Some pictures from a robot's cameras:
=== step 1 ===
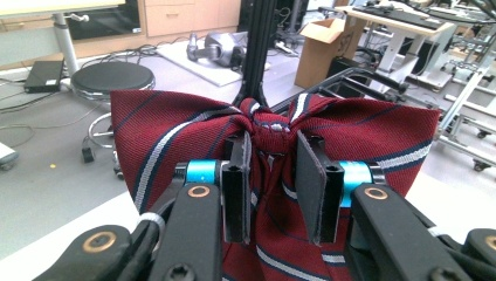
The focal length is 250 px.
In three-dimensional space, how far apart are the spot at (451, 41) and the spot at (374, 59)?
Approximately 0.95 meters.
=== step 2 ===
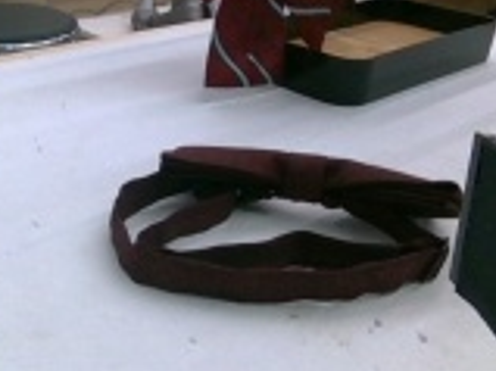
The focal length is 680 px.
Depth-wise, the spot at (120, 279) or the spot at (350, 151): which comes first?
The closer one is the spot at (120, 279).
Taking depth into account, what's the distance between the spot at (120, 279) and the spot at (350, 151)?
Straight line: 0.17 meters.
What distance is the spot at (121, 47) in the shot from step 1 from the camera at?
The camera is 2.30 meters from the spot at (121, 47) in the shot from step 1.
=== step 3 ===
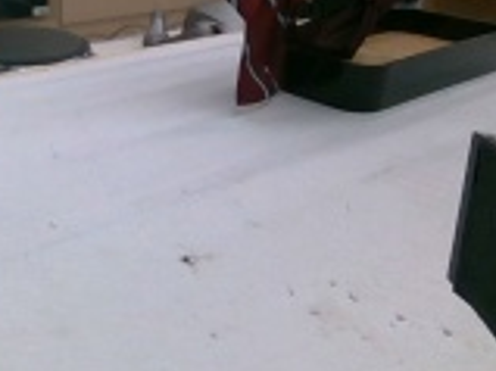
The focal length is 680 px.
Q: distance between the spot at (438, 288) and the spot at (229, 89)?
approx 0.23 meters
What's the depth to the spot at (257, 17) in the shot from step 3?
Close to 0.40 meters.
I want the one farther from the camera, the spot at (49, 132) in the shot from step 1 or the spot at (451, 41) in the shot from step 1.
The spot at (451, 41) in the shot from step 1 sits farther back.
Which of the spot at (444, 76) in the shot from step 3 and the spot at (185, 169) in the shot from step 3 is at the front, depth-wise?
That's the spot at (185, 169) in the shot from step 3.
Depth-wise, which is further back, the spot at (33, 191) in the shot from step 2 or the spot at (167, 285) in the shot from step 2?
The spot at (33, 191) in the shot from step 2 sits farther back.
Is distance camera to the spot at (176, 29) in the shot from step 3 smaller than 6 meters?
yes
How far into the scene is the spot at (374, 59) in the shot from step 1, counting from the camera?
Its depth is about 2.89 meters.
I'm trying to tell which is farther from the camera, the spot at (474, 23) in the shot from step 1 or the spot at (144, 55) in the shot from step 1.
Farther: the spot at (144, 55) in the shot from step 1
